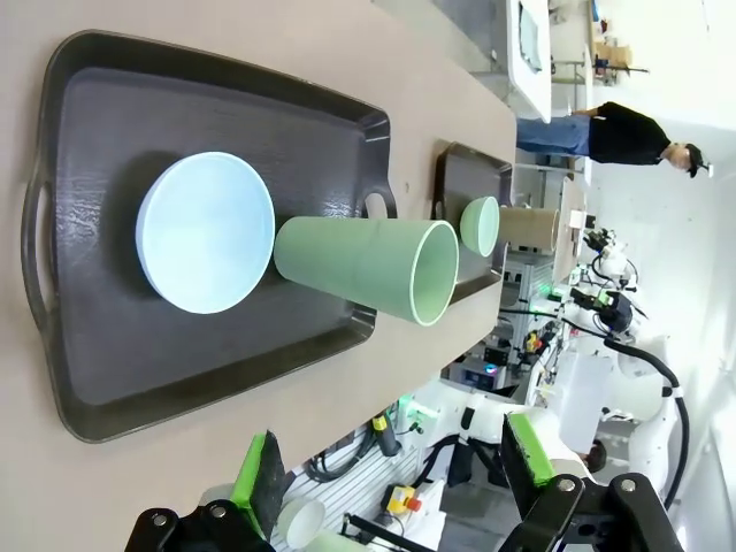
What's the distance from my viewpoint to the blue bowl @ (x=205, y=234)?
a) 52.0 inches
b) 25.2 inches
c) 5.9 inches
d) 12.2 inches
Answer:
d)
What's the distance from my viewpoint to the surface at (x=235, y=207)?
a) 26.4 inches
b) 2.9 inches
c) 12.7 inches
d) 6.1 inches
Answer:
c)
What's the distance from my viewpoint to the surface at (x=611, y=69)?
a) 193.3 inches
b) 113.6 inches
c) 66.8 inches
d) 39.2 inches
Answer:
b)
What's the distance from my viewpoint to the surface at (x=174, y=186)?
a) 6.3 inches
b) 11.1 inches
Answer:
b)
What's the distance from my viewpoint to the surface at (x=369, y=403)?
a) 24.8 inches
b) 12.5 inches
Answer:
a)
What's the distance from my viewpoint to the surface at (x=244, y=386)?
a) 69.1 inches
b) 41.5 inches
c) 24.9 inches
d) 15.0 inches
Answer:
d)
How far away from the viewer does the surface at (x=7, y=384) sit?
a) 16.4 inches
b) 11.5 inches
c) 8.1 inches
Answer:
c)
